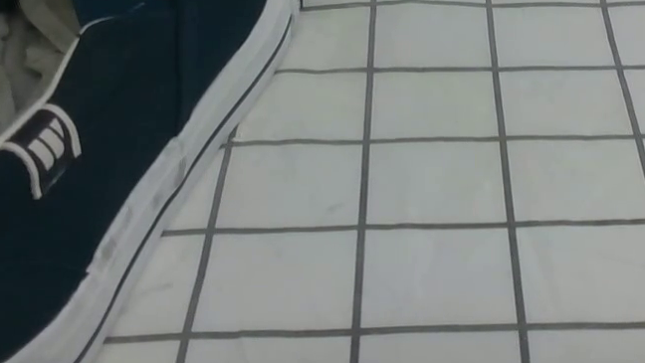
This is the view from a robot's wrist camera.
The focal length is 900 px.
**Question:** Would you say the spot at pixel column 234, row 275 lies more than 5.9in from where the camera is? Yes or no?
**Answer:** Yes.

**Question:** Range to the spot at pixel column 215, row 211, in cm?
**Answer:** It's about 33.9cm away.

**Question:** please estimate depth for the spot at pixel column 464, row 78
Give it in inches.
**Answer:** About 14.9in from the camera.

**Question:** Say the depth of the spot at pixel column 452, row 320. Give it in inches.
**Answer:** Looks like 11.4in.

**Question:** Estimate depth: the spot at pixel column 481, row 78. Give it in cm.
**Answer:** Estimated at 37.6cm.

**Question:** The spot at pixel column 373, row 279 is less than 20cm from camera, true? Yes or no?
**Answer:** No.

